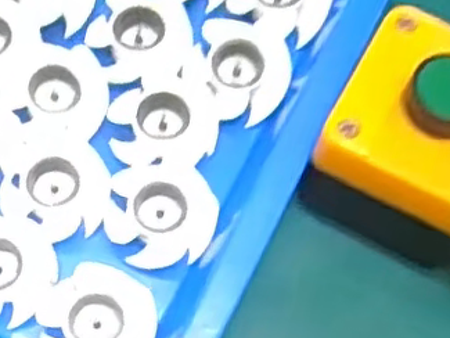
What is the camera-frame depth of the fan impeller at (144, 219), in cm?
32.4
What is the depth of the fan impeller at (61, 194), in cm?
33.0
